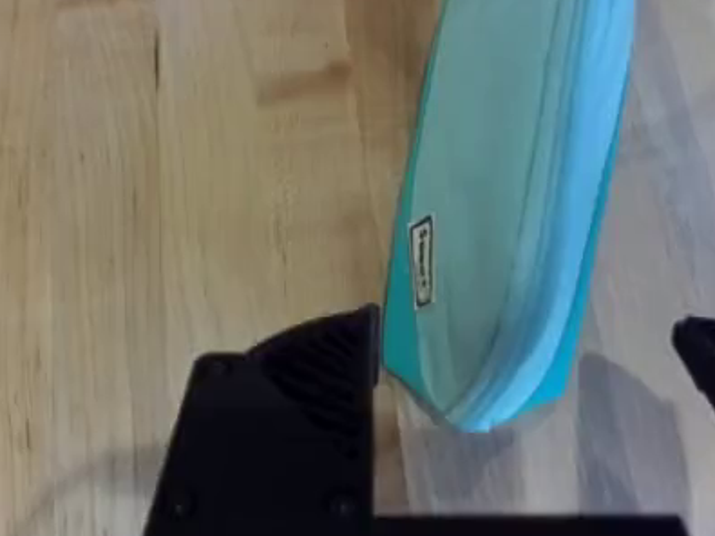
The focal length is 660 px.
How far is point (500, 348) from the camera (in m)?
0.210
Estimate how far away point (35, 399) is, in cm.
26.4
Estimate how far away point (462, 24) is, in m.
0.260
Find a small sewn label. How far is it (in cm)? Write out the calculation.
Location: (420, 232)
Endpoints: (421, 220), (421, 306)
Size in the image = 306 - 220 = 86 px
True size ≈ 3.3 cm
Depth = focal length · true size / size in the image = 660 · 3.3 / 86 = 25.3 cm
